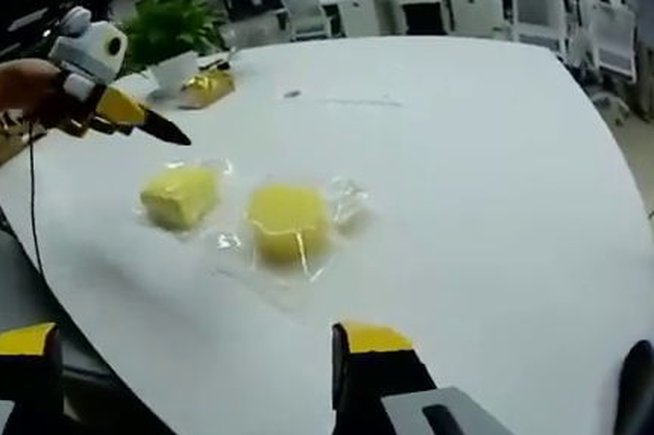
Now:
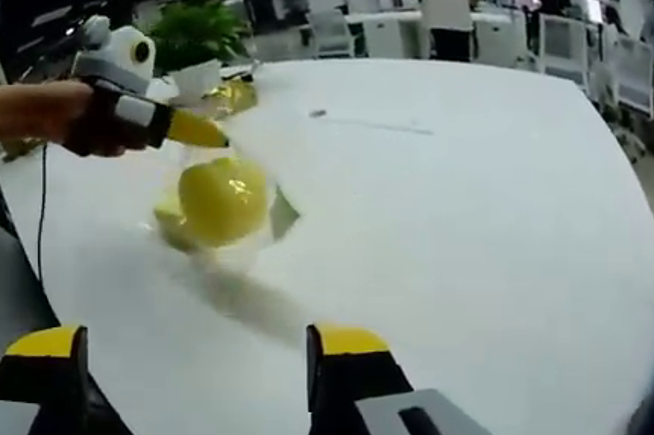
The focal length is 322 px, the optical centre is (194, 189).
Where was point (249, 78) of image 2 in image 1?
[225, 65]
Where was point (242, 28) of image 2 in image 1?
[217, 17]
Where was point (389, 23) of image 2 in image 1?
[363, 2]
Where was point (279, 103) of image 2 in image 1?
[256, 88]
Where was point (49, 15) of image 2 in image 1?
[25, 19]
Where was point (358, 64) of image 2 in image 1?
[332, 44]
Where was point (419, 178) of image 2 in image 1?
[389, 147]
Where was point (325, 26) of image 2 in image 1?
[300, 9]
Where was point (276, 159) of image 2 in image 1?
[255, 140]
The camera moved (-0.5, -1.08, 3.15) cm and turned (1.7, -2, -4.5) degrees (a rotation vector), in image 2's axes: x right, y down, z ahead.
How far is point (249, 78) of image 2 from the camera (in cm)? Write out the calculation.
Same point in image 1: (225, 65)
Lens distortion: too large to triangulate
Estimated depth ≈ 107.7 cm
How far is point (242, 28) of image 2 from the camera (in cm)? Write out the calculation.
Same point in image 1: (217, 17)
Lens distortion: too large to triangulate
Estimated depth ≈ 88.7 cm
